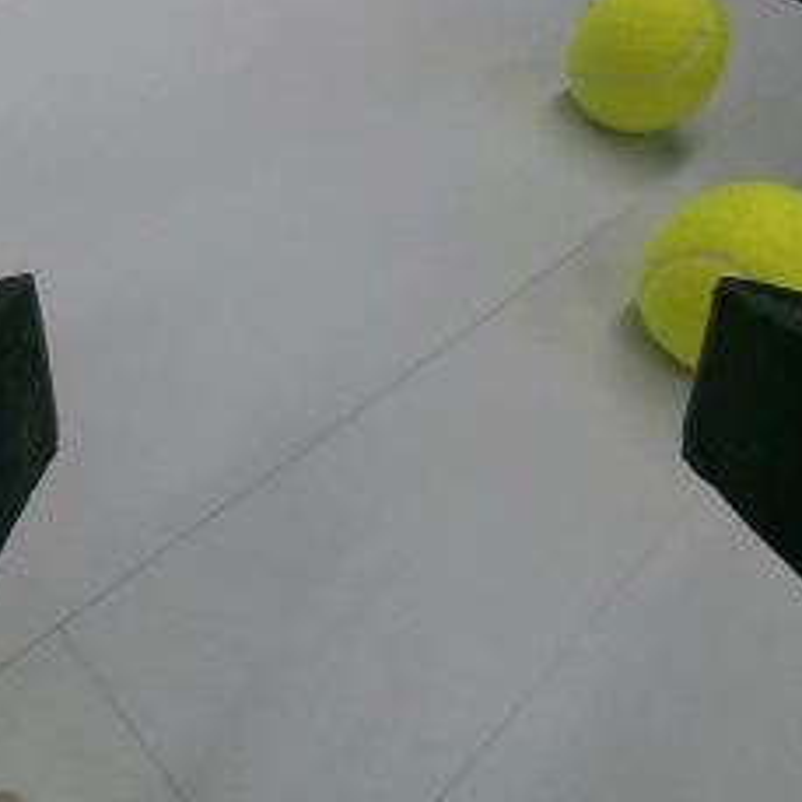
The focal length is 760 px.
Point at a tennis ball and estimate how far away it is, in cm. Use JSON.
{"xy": [649, 43], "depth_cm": 31.0}
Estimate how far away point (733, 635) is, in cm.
21.8
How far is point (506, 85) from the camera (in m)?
0.367
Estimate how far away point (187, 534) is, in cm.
20.9
